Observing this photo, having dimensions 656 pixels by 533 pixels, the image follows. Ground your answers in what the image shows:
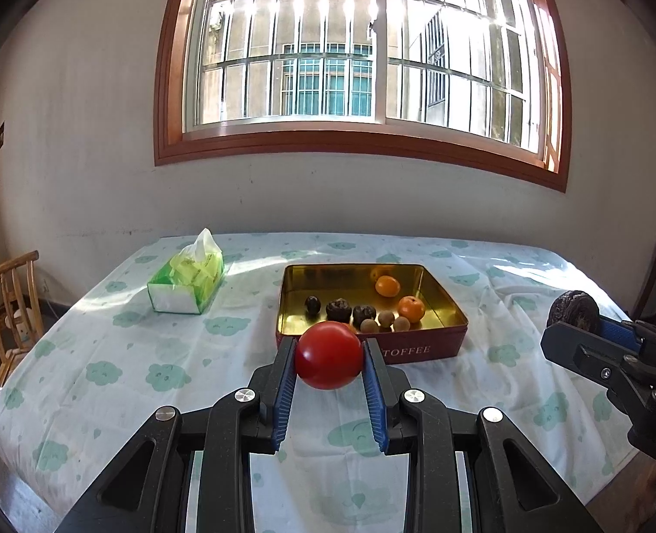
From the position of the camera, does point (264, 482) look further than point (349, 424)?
No

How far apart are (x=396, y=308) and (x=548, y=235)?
0.884 metres

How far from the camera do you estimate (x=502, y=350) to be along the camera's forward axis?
12.10 inches

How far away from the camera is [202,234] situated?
40.4 centimetres

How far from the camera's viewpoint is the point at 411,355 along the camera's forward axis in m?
0.295

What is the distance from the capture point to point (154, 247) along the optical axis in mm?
616

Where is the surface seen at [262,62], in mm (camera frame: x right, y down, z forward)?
(-251, -792, 783)

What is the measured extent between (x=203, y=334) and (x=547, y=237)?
1169 mm

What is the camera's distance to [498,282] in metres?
0.488

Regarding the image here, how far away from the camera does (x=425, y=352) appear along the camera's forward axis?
29.6 cm

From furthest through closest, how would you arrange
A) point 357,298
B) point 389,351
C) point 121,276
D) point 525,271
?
point 525,271 → point 121,276 → point 357,298 → point 389,351

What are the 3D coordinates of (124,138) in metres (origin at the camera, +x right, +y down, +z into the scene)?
(-0.758, -0.488, 0.694)

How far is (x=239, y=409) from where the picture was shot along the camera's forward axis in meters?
0.070

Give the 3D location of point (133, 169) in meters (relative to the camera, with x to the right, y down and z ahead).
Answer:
(-0.721, -0.366, 0.749)

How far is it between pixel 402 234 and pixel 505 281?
0.391 m

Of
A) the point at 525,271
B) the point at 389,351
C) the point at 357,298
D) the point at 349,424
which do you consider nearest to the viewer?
the point at 349,424

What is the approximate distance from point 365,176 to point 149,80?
2.810 feet

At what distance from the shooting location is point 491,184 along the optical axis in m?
0.740

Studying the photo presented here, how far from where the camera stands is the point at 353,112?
86.2 centimetres

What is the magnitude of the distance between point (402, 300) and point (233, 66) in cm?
105.3

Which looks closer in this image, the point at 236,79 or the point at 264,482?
the point at 264,482

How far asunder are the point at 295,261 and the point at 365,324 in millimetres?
259

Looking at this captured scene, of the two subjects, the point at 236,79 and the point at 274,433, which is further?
the point at 236,79
